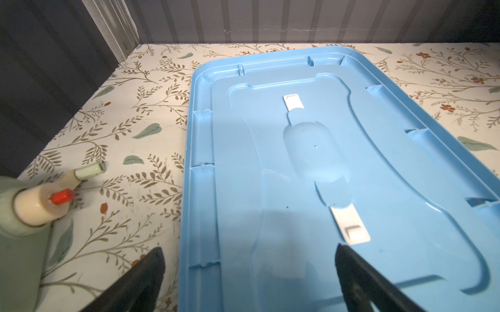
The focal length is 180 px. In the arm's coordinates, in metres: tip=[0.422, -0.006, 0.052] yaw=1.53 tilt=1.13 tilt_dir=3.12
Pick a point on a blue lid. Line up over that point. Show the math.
Blue lid: pixel (360, 150)
Spot straight below the gripper: (250, 267)
Error right in the image ≈ 0.109 m
Error up in the image ≈ 0.093 m
Image right, in the arm's axes = (cos(yaw), sin(yaw)) = (cos(1.53), sin(1.53)) = (0.041, 0.999)
Image up, in the arm's axes = (-sin(yaw), cos(yaw)) = (-0.999, 0.041)
Move = error right · image right + error up · image up = 0.109 · (0.041, 0.999) + 0.093 · (-0.999, 0.041) = (-0.088, 0.113) m
New position = tip + move = (0.422, -0.006) + (-0.088, 0.113) = (0.334, 0.107) m
Length of the move = √((-0.088)² + 0.113²) = 0.143 m
Lined up already (within 0.02 m)? 0.143 ≥ 0.02, so no
